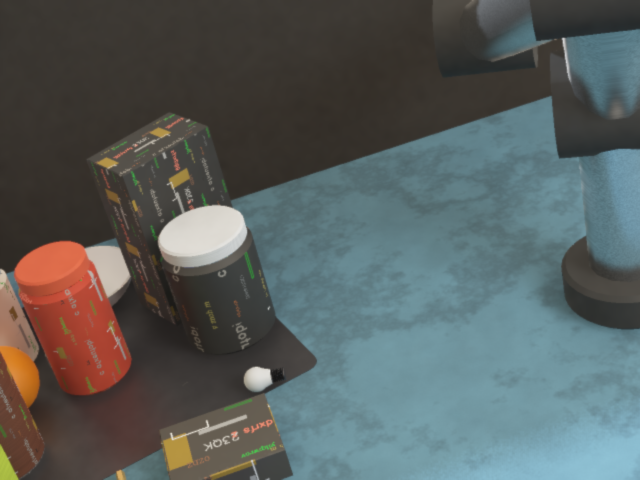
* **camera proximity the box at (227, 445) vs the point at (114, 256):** the box at (227, 445)
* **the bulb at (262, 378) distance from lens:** 36.9 inches
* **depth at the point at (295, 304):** 41.1 inches
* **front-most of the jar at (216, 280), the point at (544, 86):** the jar at (216, 280)
